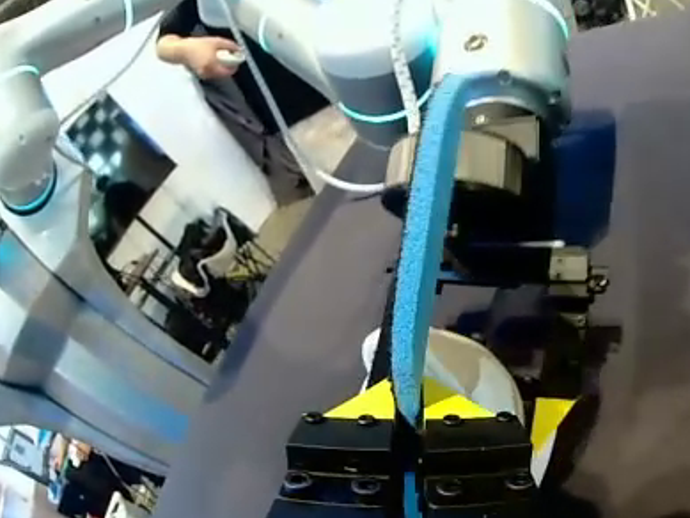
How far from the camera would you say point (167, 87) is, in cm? 261.3cm
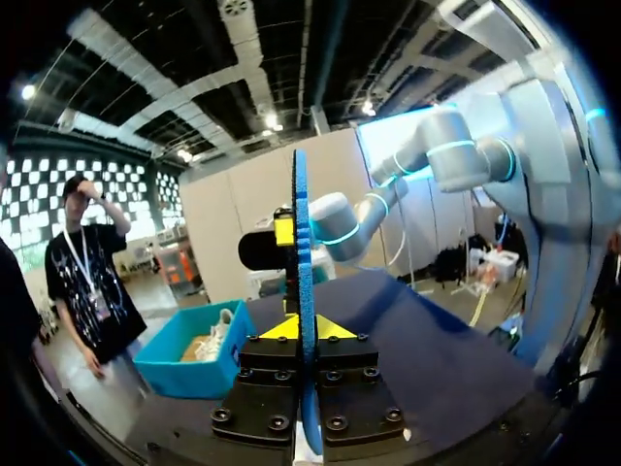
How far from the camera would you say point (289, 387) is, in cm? 6.3cm
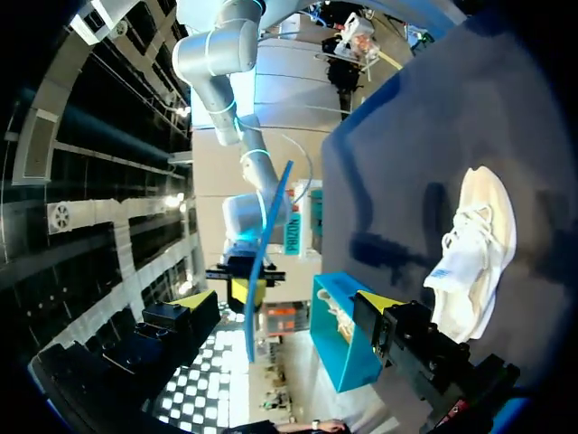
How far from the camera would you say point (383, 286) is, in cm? 48.8cm
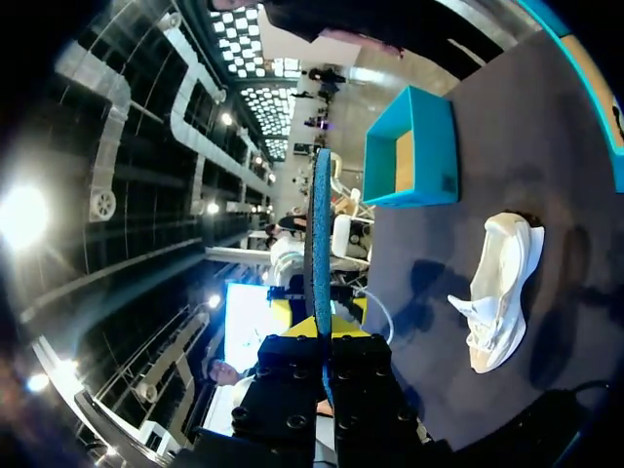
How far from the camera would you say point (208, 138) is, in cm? 560.0cm
